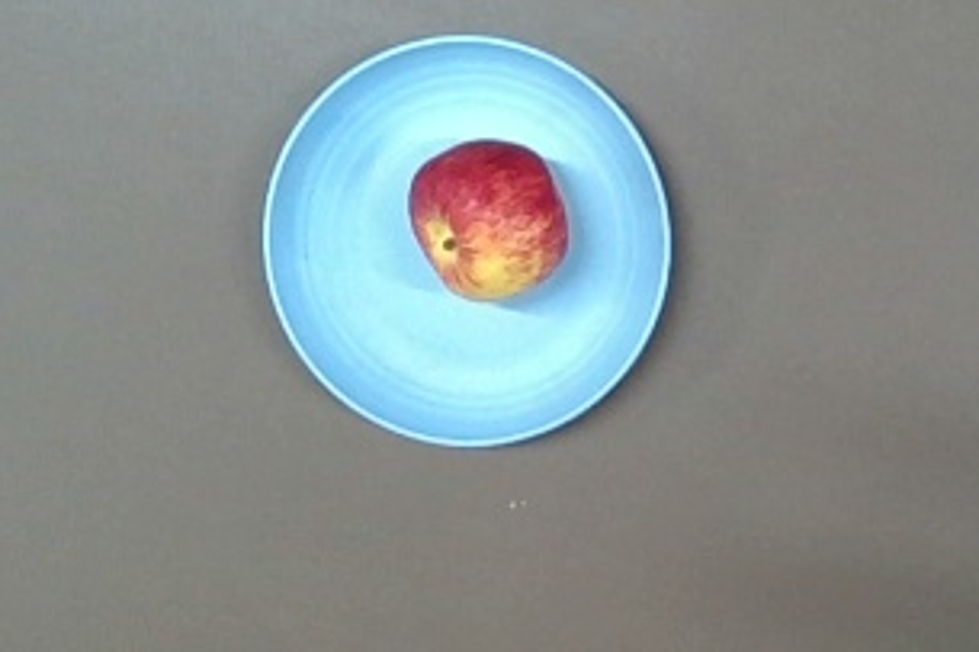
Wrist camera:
To photograph it on a seamless paper sweep, which of the blue plate located at 412,345 or the apple would need the longer sheet?
A. the apple
B. the blue plate
B
When sorting by increasing size, is it an error if the blue plate located at 412,345 comes later than the apple?
A. no
B. yes
A
